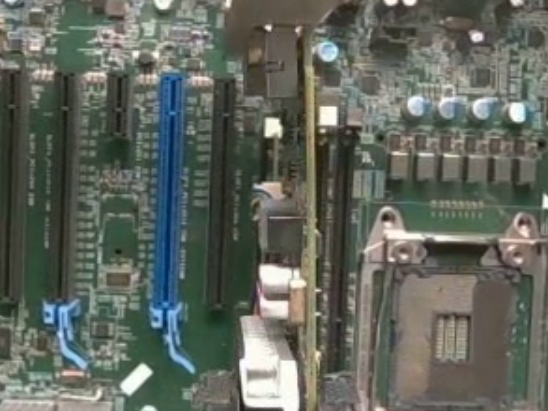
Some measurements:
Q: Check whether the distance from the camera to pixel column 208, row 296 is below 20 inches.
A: yes
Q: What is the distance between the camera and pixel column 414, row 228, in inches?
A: Somewhere near 11.8 inches.
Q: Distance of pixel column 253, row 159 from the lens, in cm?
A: 29.2 centimeters from the camera.
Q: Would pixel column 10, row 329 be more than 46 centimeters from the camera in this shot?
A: no
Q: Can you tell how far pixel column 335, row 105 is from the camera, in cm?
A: I'd estimate 28.8 centimeters.
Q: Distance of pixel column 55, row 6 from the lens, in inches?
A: 11.1 inches or so.
